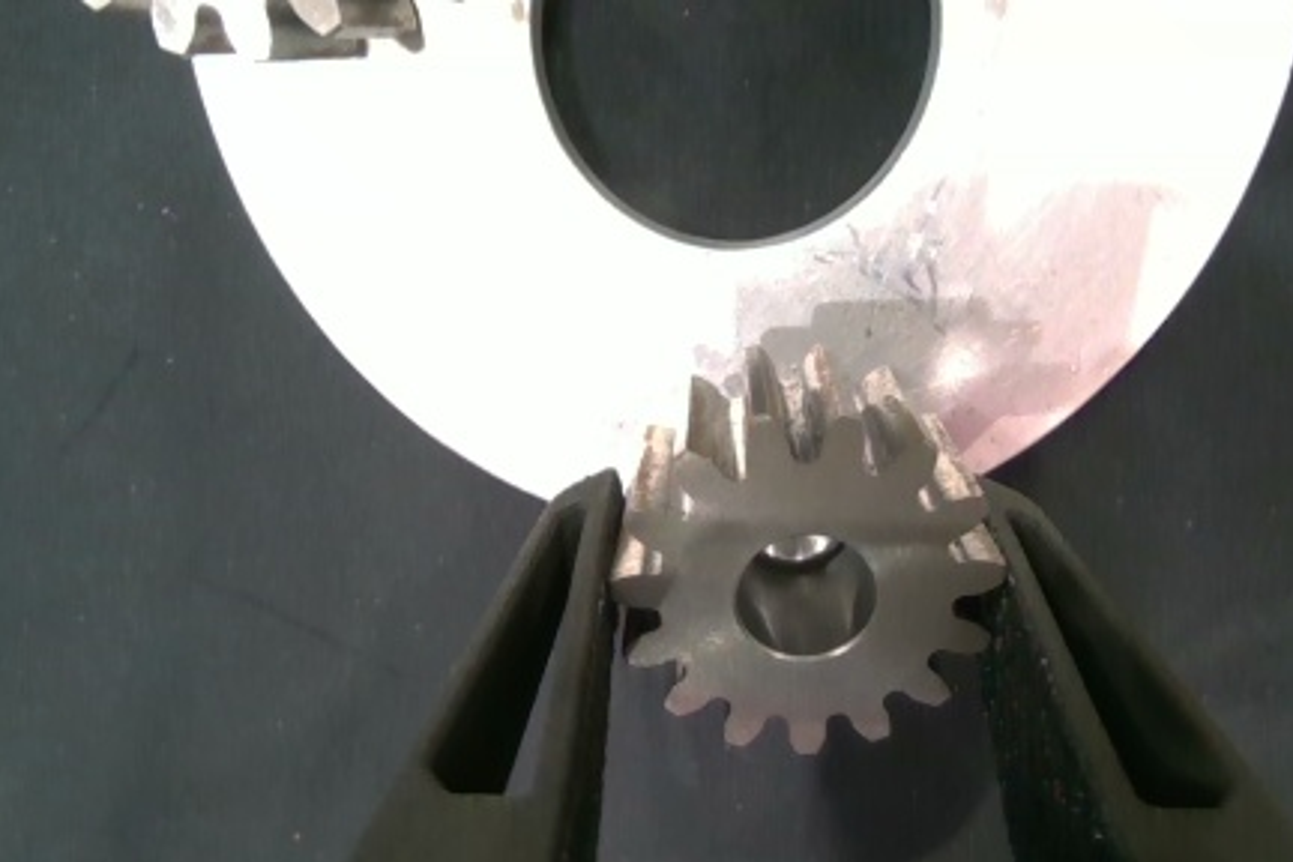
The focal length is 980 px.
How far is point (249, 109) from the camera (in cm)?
13.2
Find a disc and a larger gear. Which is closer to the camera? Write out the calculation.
Disc: pixel (522, 312), depth: about 14.4 cm
Larger gear: pixel (770, 537), depth: about 10.2 cm
Comparison: 10.2 < 14.4
Closer to the camera: larger gear
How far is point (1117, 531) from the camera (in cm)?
16.4
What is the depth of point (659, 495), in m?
0.10
